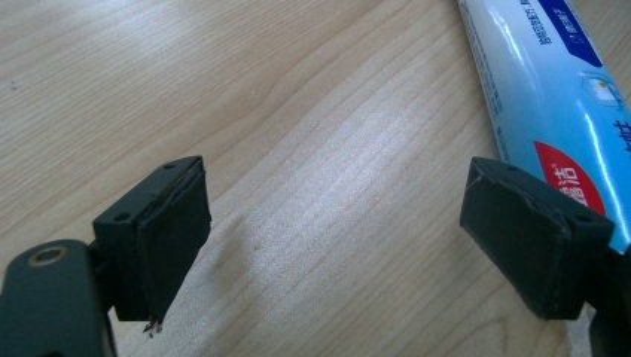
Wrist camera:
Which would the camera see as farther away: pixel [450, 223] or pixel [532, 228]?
Farther: pixel [450, 223]
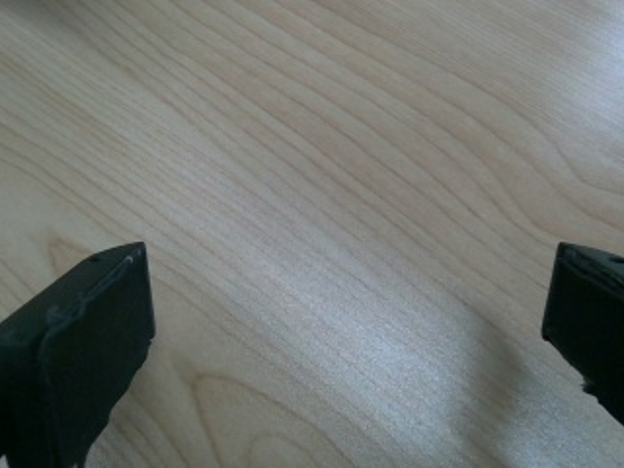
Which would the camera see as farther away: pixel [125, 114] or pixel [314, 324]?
Farther: pixel [125, 114]
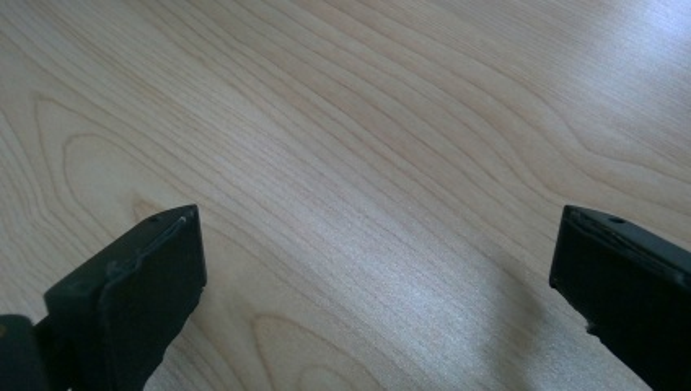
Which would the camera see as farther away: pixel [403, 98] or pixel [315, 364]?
Farther: pixel [403, 98]
